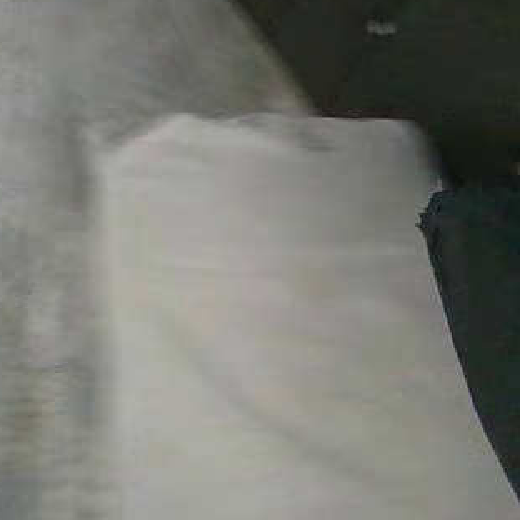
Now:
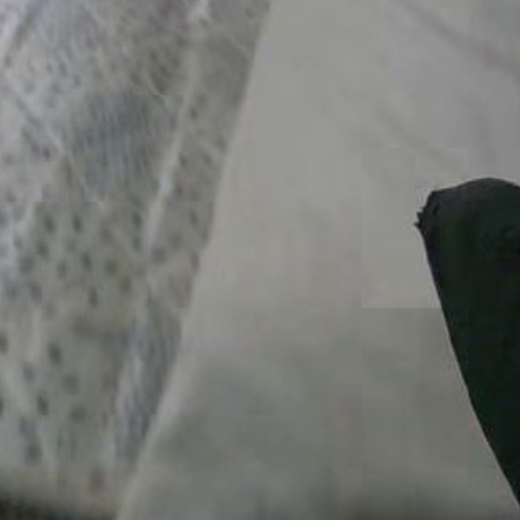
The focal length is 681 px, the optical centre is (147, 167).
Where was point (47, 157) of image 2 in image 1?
out of view
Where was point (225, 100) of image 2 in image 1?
[88, 433]
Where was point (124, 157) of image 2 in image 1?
out of view
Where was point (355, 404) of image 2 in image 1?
out of view
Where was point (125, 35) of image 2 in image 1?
out of view
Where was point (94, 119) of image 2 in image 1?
out of view
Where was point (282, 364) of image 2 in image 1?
out of view
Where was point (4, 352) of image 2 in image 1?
out of view
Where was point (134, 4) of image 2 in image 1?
out of view
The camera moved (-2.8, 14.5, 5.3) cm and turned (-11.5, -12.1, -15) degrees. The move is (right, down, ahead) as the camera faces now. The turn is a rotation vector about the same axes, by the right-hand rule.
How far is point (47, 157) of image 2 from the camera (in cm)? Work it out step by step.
In image 1: out of view, so can't triangulate
Depth by eye ≈ 44.4 cm
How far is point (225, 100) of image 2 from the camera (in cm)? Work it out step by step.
In image 1: (88, 433)
Lens distortion: small
Without the rotation = (88, 433) rotated by (11.5, 12.1, 15) degrees = (185, 281)
Parallax in y = 281 − 100 = 181 px
Pixels from centre = 281 − 167 = 114 px
Depth = (focal length × move down − pixels from centre × move ahead) / parallax = (681 × 14.5 − 114 × 5.3) / 181 = (9874.5 − 604.2) / 181 = 9270.3 / 181 = 51.2 cm
